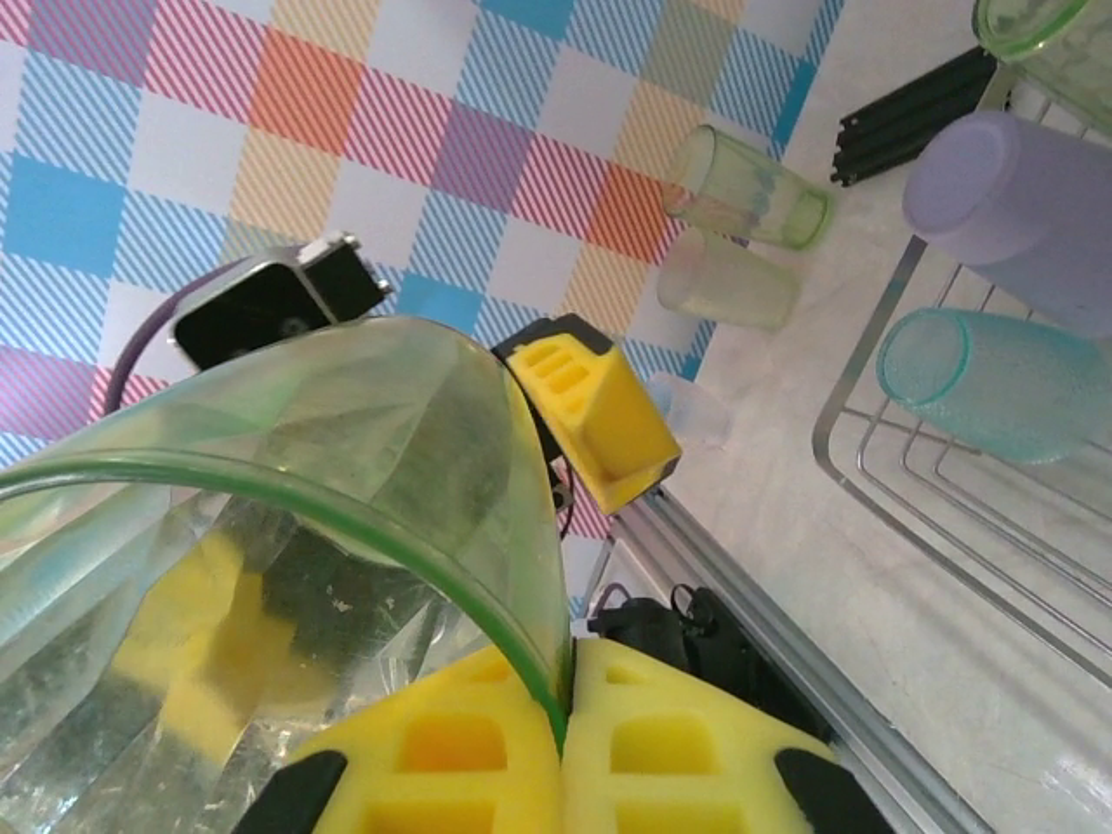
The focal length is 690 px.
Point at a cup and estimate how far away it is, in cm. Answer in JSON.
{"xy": [723, 186], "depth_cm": 57.5}
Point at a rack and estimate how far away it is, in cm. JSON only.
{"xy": [1020, 534], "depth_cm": 40.3}
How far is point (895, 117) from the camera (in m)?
0.549
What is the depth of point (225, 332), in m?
0.206
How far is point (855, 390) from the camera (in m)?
0.550
